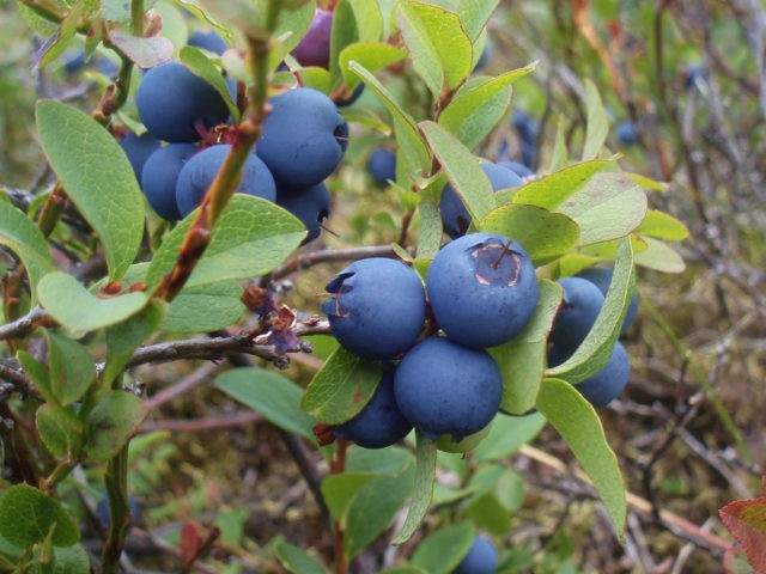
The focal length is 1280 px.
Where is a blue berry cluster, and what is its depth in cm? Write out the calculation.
Position in the image: (206, 145)
Edge pixels: (127, 135), (338, 164)
Size in the image = √((338 - 127)² + (164 - 135)²) = 213 px
True size ≈ 1.9 cm
Distance from the camera = focal length × true size / size in the image = 1280 × 1.9 / 213 = 11.4 cm
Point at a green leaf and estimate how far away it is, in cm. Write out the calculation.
Position in the image: (95, 182)
Edge pixels: (52, 101), (133, 258)
Size in the image = √((133 - 52)² + (258 - 101)²) = 177 px
True size ≈ 1.4 cm
Distance from the camera = focal length × true size / size in the image = 1280 × 1.4 / 177 = 10.1 cm
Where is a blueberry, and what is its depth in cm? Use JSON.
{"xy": [482, 289], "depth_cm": 9.8}
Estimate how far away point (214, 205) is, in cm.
8.8
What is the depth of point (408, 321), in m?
0.10
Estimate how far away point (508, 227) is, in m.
0.10
